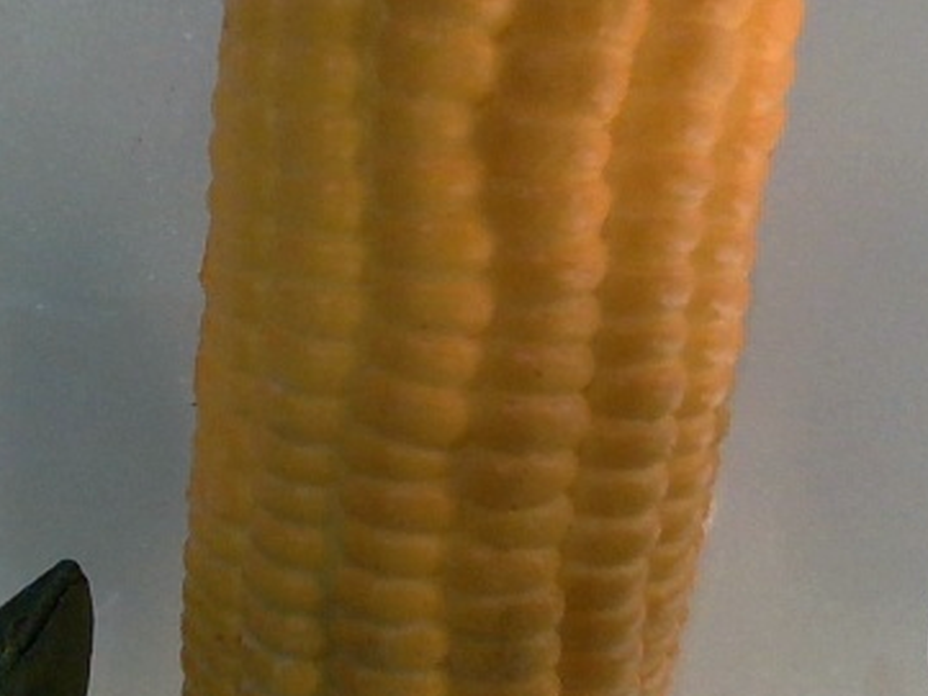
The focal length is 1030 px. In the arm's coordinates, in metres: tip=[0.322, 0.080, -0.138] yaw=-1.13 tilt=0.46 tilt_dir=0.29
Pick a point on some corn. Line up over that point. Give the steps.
Corn: pixel (479, 337)
Going straight down, the gripper lands at: (507, 606)
Gap right in the image: about -0.006 m
Gap up in the image: about 0.027 m
Image right, in the arm's axes = (cos(yaw), sin(yaw)) = (cos(-1.13), sin(-1.13)) = (0.427, -0.904)
Image up, in the arm's axes = (-sin(yaw), cos(yaw)) = (0.904, 0.427)
Move = gap right * image right + gap up * image up = -0.006 * (0.427, -0.904) + 0.027 * (0.904, 0.427) = (0.022, 0.017) m
Goal = tip + move = (0.322, 0.080) + (0.022, 0.017) = (0.344, 0.097) m
Distance to move = sqrt(0.022^2 + 0.017^2) = 0.028 m
Lined up before moving (within 0.02 m)? 0.028 >= 0.02, so no
